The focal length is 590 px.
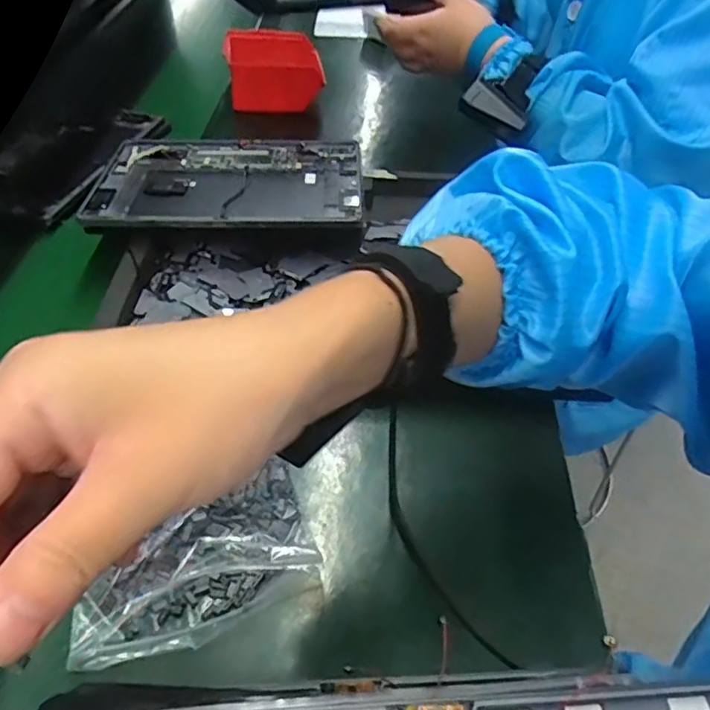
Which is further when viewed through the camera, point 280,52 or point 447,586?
point 280,52

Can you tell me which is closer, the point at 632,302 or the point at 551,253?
the point at 551,253

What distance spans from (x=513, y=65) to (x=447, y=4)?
4.02 inches

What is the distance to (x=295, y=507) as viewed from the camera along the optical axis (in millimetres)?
405

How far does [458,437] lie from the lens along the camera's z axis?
452 mm

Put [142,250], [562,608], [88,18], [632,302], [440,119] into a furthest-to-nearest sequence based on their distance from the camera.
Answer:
1. [88,18]
2. [440,119]
3. [142,250]
4. [562,608]
5. [632,302]

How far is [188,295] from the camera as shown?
0.523 metres

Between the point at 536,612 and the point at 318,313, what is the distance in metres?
0.286

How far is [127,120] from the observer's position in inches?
31.09

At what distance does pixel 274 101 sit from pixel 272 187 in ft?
0.934

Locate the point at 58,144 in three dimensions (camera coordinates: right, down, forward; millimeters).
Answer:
(-376, -268, 750)

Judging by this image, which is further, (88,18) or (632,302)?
(88,18)

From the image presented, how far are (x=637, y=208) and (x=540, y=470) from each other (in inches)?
8.54

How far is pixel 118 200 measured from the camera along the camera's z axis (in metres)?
0.555

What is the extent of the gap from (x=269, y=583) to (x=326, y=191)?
1.191 ft

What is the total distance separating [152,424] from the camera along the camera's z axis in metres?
0.156

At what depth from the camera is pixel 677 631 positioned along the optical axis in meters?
1.034

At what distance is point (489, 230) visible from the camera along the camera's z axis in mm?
260

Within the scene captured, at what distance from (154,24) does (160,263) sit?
1067 mm

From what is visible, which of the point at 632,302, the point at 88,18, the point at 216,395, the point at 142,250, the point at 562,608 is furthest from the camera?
the point at 88,18

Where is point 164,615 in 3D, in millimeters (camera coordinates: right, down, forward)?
(-117, 160, 364)

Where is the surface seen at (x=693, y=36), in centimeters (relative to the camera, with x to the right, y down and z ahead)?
(27.2, -25.5, 47.5)

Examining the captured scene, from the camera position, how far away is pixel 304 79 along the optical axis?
0.787 meters
